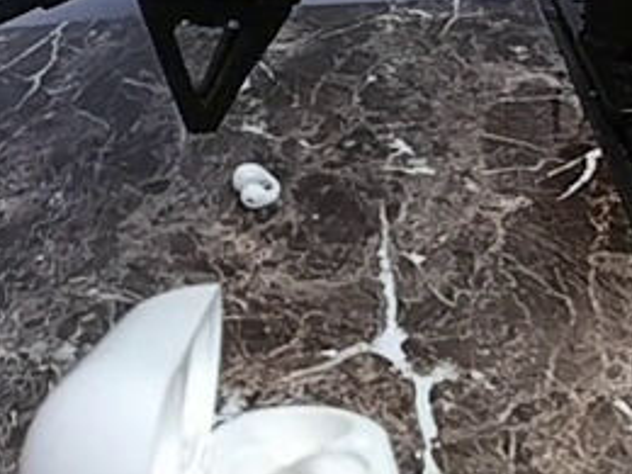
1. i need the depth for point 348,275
Looks like 14.3 inches.
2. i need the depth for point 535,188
Looks like 16.1 inches.
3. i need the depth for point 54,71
Looks like 23.8 inches.
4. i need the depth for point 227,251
Looks like 15.3 inches.
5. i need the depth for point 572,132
Looks like 17.8 inches.
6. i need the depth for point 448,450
Looks like 10.9 inches.
